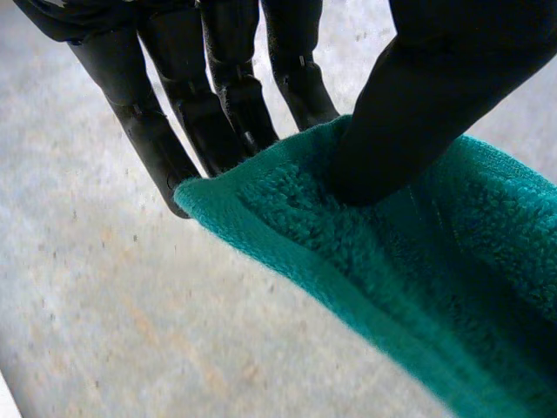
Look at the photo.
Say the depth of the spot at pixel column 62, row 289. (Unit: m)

Approximately 0.625 metres.

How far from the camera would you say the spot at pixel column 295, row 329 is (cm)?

59.0 centimetres, roughly.

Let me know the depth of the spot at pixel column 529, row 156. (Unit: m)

It's 0.737 metres away.

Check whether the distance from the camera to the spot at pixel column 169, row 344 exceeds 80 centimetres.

nope

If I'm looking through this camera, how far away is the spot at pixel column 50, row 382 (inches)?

The camera is 22.2 inches from the spot at pixel column 50, row 382.

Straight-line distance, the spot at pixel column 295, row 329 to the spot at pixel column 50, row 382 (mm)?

Somewhere around 417 millimetres.

